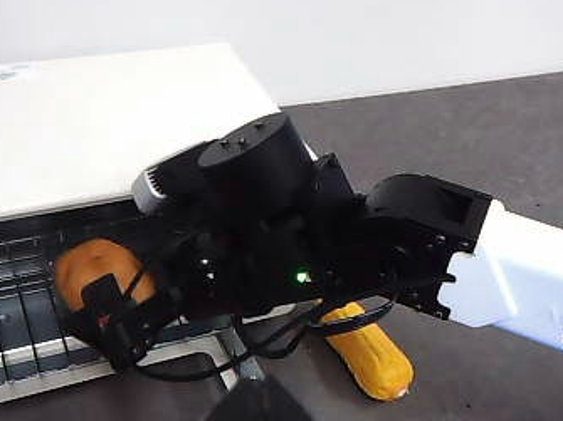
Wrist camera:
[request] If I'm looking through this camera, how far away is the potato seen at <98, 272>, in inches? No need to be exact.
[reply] 22 inches.
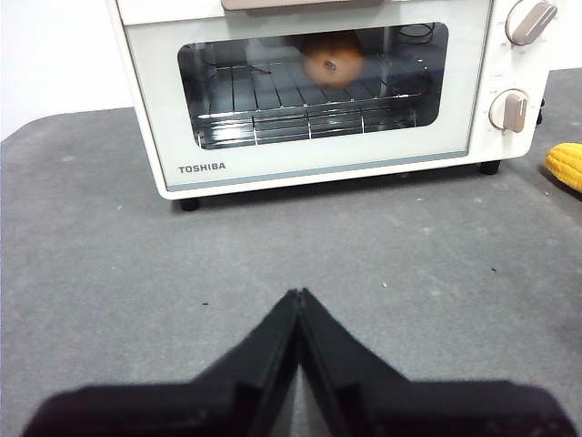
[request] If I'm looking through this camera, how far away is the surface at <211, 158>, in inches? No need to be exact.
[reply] 15 inches.
